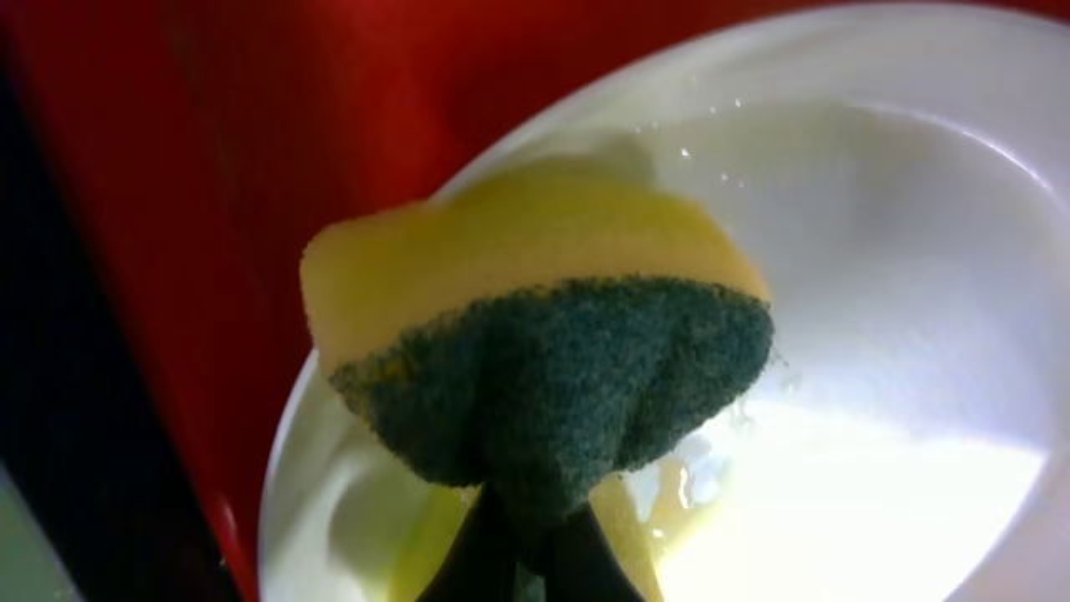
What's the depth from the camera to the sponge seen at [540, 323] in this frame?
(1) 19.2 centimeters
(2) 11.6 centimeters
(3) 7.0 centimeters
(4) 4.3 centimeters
3
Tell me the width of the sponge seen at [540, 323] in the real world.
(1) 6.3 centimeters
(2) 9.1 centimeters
1
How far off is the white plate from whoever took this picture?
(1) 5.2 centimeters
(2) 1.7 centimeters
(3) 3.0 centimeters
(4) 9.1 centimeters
4
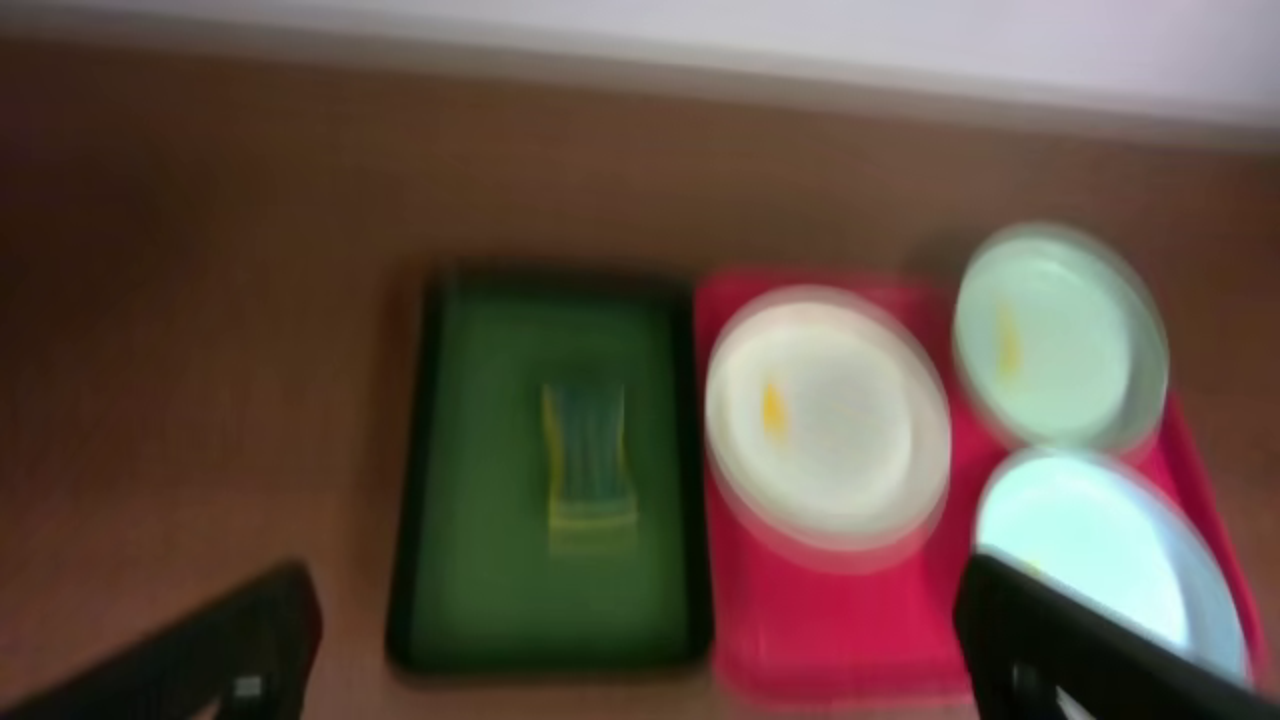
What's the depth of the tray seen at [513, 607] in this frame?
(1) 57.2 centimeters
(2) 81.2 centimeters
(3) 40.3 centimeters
3
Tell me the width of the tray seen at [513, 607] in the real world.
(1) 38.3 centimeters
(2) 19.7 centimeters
2
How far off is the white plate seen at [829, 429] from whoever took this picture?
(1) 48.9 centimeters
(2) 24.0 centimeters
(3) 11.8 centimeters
1
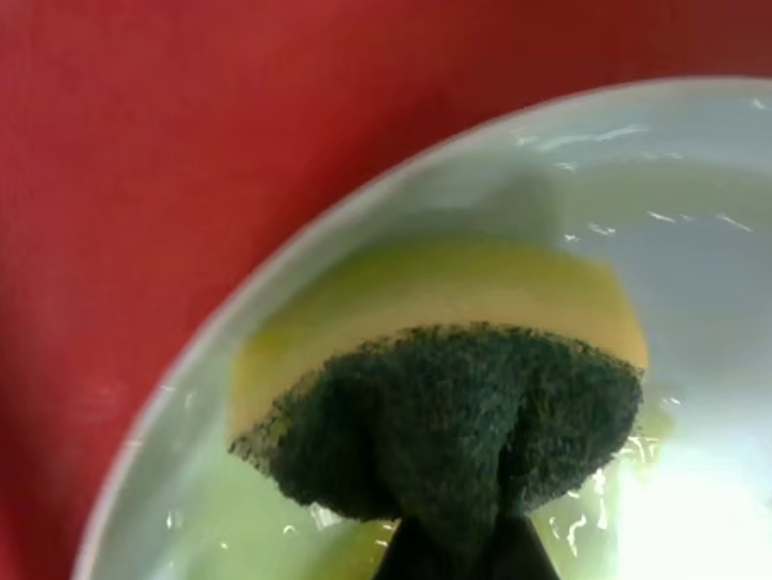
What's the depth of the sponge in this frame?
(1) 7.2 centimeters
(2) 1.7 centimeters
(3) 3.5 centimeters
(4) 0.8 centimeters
1
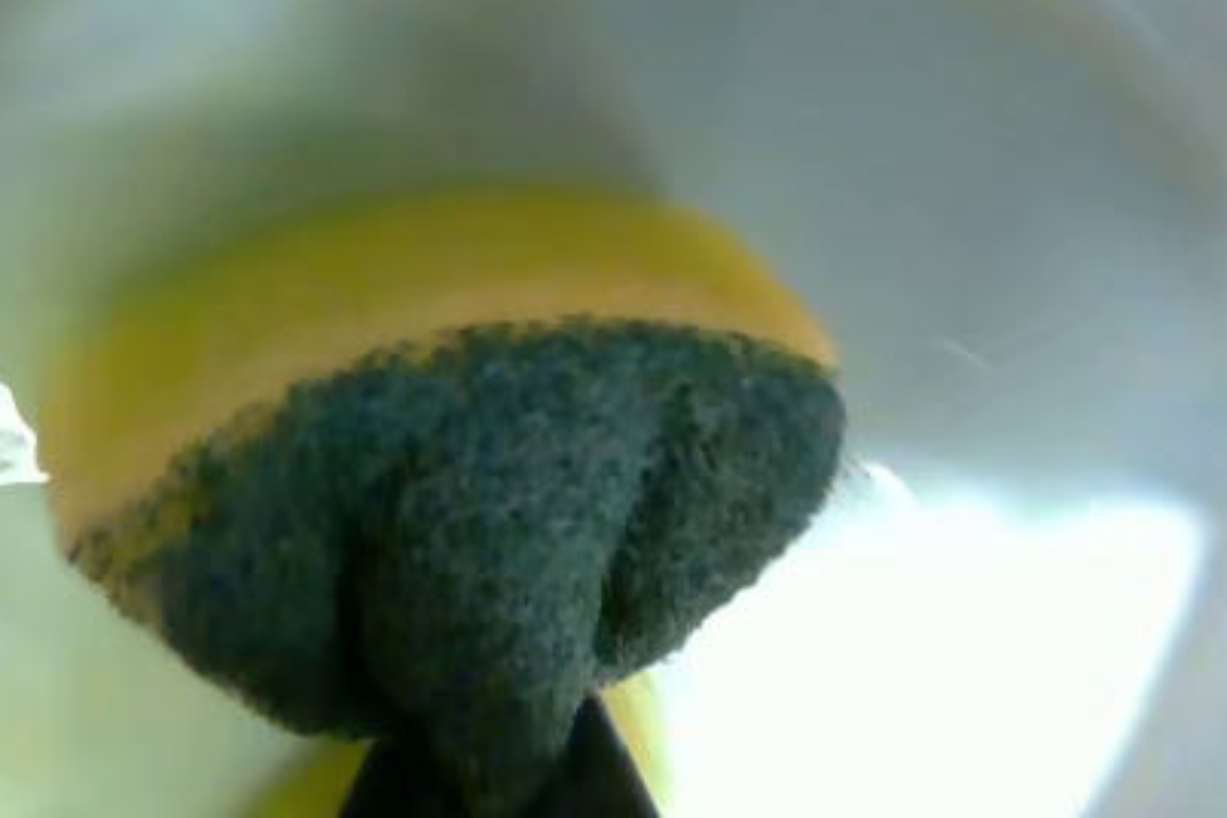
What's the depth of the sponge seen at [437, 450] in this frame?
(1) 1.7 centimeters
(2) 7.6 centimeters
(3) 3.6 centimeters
2
